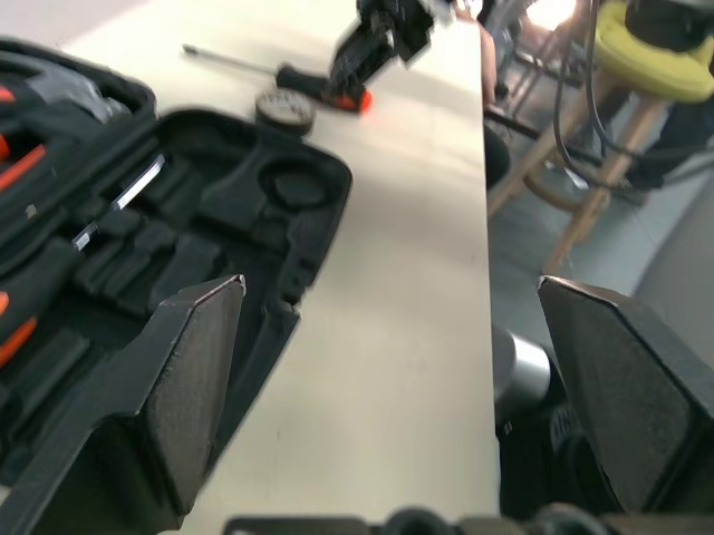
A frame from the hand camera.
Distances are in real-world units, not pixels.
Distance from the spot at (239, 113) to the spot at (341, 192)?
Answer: Roughly 4.7 inches.
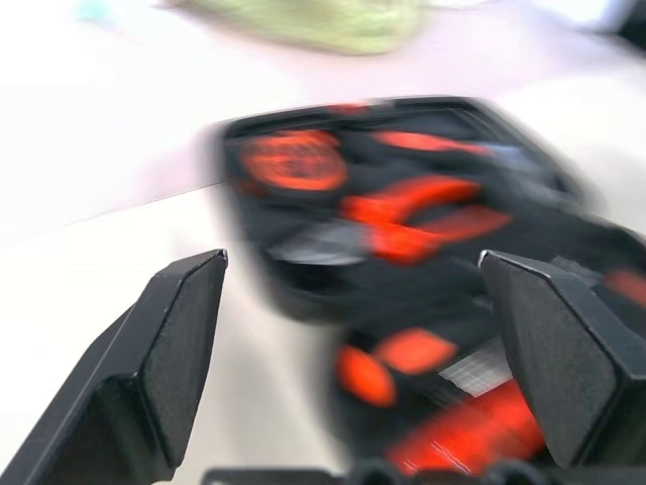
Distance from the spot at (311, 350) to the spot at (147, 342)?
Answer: Roughly 4.3 inches.
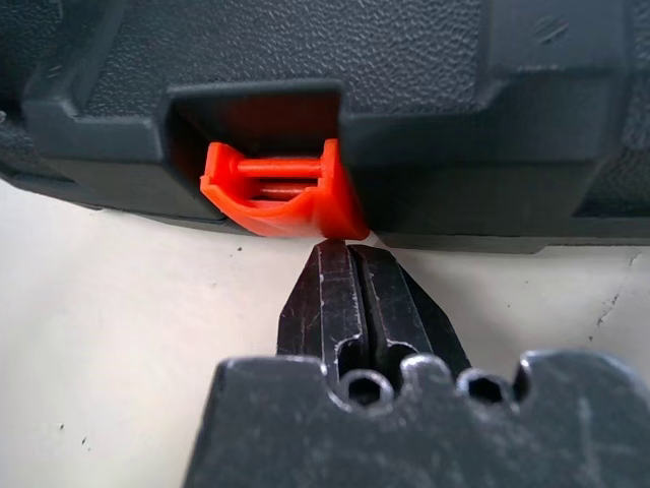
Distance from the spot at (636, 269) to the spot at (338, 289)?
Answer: Roughly 2.8 inches.
